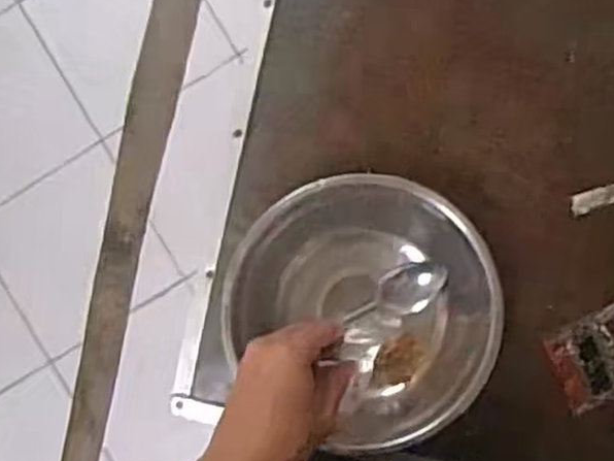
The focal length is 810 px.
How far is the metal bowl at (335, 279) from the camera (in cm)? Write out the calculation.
Endpoints: (221, 313), (504, 313)
Real span ~ 23.1 cm
Span in pixels = 504 - 221 = 283 px
Distance from the camera = focal length * real span / span in pixels = 810 * 23.1 / 283 = 66.1 cm
